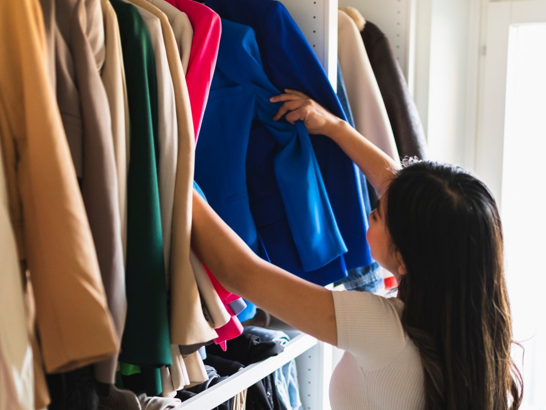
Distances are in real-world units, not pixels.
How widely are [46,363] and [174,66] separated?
0.55 m

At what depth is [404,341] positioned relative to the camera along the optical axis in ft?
4.23

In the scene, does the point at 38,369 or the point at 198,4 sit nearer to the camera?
the point at 38,369

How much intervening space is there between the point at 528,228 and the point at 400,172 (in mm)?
1332

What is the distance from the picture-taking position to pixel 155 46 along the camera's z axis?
1125mm

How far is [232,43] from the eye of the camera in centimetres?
144

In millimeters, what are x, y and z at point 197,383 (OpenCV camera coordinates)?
(-143, 338, 1291)

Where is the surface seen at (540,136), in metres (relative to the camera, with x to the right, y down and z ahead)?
(0.93, -0.24, 2.40)

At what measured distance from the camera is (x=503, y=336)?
4.45 feet

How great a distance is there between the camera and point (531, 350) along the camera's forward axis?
2526 mm

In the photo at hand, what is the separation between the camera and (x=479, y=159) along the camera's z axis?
8.18ft

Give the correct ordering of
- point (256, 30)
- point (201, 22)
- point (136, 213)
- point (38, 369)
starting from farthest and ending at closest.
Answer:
point (256, 30)
point (201, 22)
point (136, 213)
point (38, 369)

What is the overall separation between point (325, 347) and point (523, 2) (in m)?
1.34

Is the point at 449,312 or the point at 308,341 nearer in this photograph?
the point at 449,312

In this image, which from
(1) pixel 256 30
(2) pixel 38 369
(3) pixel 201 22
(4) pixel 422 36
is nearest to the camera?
(2) pixel 38 369

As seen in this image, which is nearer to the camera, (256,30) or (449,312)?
(449,312)

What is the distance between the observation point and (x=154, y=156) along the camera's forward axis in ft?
3.54

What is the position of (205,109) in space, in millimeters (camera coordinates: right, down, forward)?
(-146, -208, 1475)

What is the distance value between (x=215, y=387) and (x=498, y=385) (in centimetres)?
57

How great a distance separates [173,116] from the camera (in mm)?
1123

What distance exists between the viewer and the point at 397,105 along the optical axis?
2.00 meters

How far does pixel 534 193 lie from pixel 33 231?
2.02 meters

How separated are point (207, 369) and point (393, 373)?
452 mm
